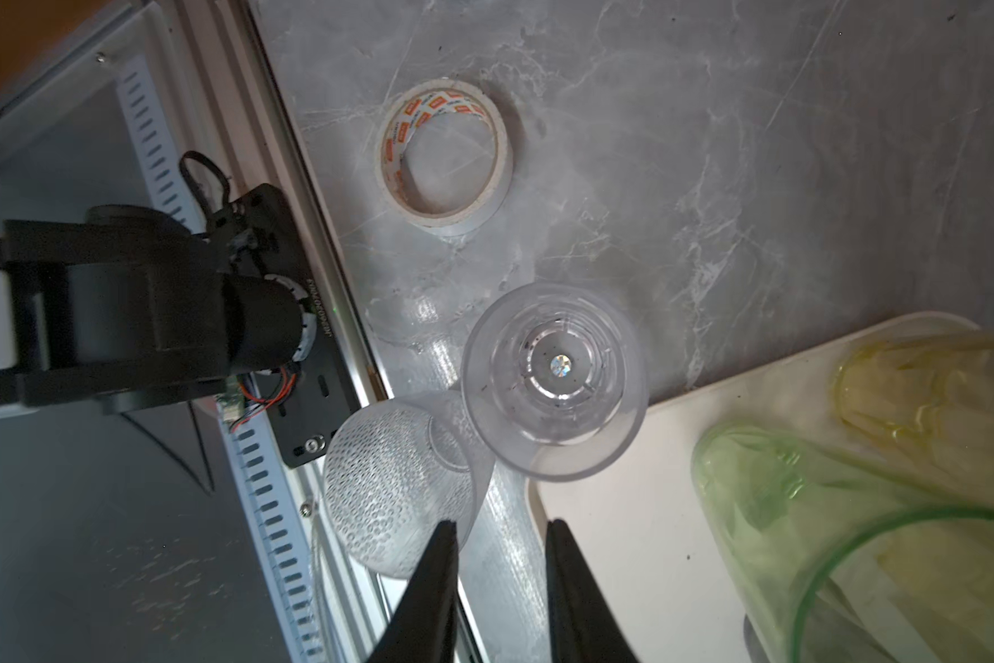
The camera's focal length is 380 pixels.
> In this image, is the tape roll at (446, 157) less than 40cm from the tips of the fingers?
Yep
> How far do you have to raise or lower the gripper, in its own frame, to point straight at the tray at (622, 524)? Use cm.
13.1cm down
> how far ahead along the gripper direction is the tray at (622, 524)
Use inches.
4.0in
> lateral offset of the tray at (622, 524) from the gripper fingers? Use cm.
7.7cm right
